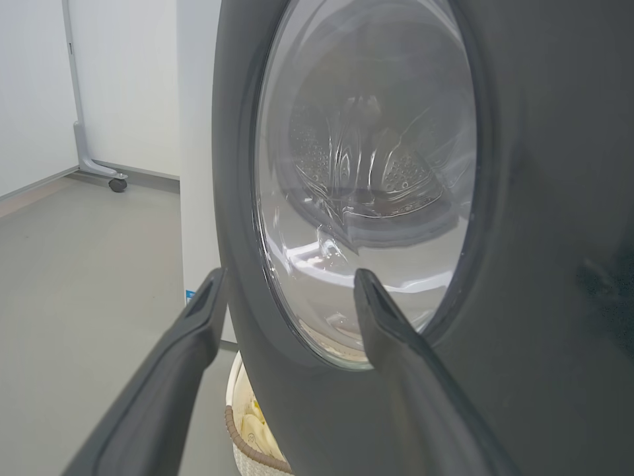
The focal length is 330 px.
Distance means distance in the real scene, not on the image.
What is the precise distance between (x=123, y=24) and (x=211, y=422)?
1.102 meters

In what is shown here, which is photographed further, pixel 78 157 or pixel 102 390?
pixel 78 157

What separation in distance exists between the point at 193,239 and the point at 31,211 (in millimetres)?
810

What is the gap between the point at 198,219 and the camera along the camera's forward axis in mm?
496

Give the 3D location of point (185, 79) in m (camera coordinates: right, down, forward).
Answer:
(-0.166, -0.201, 0.392)

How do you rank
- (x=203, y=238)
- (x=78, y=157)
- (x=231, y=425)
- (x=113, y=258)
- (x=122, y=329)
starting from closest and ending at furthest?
(x=231, y=425), (x=203, y=238), (x=122, y=329), (x=113, y=258), (x=78, y=157)

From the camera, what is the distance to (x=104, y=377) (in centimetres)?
54.3

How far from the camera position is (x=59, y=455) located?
430mm

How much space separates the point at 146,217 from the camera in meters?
1.020

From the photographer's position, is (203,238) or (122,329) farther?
(122,329)

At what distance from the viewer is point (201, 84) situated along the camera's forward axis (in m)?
0.395

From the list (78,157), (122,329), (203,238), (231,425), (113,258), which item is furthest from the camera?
(78,157)

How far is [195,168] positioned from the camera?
0.454 m

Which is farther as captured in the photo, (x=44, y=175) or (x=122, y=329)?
(x=44, y=175)

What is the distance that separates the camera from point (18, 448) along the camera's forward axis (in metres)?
0.422

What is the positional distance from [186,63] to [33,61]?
33.29 inches

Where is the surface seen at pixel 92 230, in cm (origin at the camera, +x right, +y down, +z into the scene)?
(-66.2, -2.1, 90.3)

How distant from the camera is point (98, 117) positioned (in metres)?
1.055

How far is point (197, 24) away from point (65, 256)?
729 millimetres

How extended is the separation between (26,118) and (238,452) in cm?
108.0

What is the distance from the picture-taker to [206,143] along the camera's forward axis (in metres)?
0.433

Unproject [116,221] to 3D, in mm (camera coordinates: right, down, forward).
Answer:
(-625, -49, 962)

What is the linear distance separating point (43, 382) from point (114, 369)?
111 millimetres
